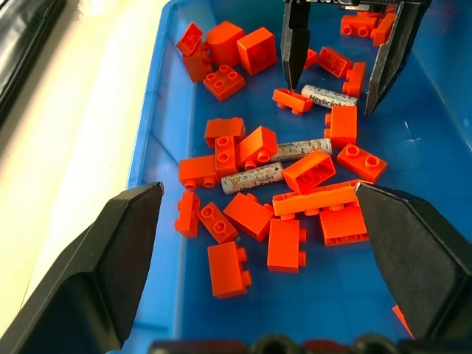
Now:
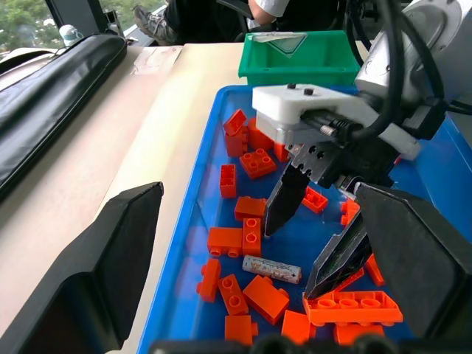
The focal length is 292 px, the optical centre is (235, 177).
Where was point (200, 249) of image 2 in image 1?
[171, 184]
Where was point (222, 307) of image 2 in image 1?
[207, 236]
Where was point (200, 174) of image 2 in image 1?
[151, 102]
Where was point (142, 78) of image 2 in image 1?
[89, 21]
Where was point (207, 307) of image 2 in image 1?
[191, 243]
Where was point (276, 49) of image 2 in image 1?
out of view
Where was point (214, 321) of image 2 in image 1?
[200, 254]
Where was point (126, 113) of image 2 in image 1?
[78, 64]
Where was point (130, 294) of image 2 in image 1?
on the gripper
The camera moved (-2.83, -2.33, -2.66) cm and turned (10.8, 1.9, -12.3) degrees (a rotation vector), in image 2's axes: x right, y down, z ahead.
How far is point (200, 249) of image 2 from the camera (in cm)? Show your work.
In image 1: (171, 184)
Lens distortion: small
Without the rotation = (171, 184) rotated by (-10.8, -1.9, 12.3) degrees = (154, 224)
Parallax in x = 154 - 200 = -46 px
Pixels from centre = 154 - 235 = -81 px
Depth = (focal length * move right - pixels from centre * move ahead) / parallax = (292 * (-2.83) - (-81) * (-2.66)) / (-46) = (-826.36 - 215.46) / (-46) = -1041.82 / (-46) = 22.6 cm
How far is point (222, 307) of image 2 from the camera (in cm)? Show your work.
In image 1: (207, 236)
Lens distortion: small
Without the rotation = (207, 236) rotated by (-10.8, -1.9, 12.3) degrees = (177, 287)
Parallax in x = 177 - 222 = -45 px
Pixels from centre = 177 - 235 = -58 px
Depth = (focal length * move right - pixels from centre * move ahead) / parallax = (292 * (-2.83) - (-58) * (-2.66)) / (-45) = (-826.36 - 154.28) / (-45) = -980.64 / (-45) = 21.8 cm
